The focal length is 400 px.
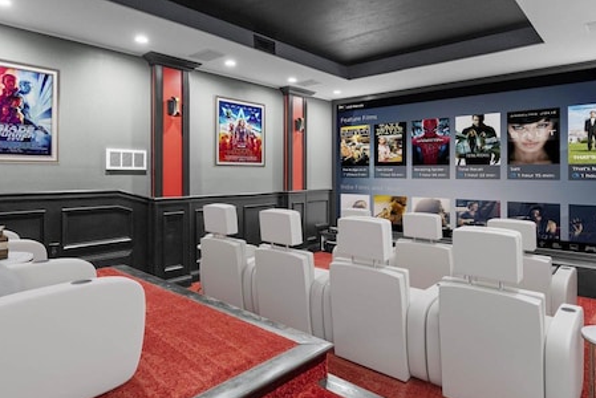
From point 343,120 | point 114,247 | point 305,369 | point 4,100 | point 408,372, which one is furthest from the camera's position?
point 343,120

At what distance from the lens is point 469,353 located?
2.56 m

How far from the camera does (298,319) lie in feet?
11.6

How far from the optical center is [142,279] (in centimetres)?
371

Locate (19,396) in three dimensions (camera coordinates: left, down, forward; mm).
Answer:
(1023, 719, 1505)

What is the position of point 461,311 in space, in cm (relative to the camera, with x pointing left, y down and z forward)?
(-100, 68, 253)

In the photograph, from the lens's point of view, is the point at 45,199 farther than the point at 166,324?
Yes

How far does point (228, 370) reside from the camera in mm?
2066

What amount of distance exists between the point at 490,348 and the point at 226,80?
5.30m

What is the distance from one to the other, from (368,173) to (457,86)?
7.46 ft

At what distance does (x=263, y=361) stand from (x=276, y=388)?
159 millimetres

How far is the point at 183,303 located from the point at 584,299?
4.99 metres

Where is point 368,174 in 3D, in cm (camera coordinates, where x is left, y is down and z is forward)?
(-139, -50, 793)

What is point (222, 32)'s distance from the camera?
14.7ft

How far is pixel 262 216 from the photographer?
3.75 meters

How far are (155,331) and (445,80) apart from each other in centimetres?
591

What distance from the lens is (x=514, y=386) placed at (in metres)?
2.41

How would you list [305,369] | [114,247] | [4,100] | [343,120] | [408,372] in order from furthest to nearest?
[343,120]
[114,247]
[4,100]
[408,372]
[305,369]

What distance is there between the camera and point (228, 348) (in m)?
2.32

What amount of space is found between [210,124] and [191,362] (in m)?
4.57

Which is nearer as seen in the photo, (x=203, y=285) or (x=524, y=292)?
(x=524, y=292)

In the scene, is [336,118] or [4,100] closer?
[4,100]

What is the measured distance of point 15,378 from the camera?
4.83ft
